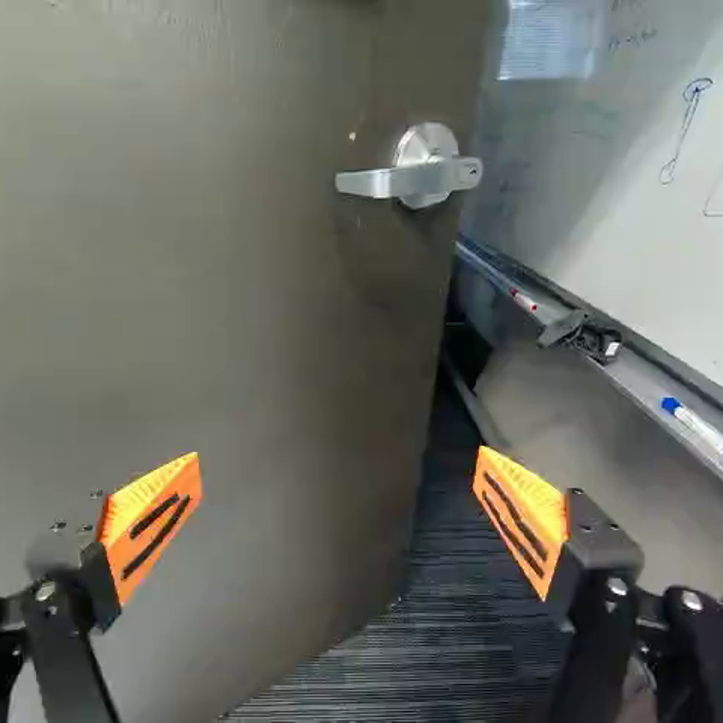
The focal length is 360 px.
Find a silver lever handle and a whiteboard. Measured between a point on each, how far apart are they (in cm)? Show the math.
Silver lever handle: pixel (431, 169), depth ≈ 33.4 cm
Whiteboard: pixel (639, 139), depth ≈ 62.3 cm
Gap across the image ≈ 51.1 cm
Depth gap = 62.3 - 33.4 = 28.9 cm
Straight-line distance = √(gap across the image² + depth gap²) = √(51.1² + 28.9²) = 58.7 cm
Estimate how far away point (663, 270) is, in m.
0.591
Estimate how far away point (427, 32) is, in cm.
33.8
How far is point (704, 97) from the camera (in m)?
0.499
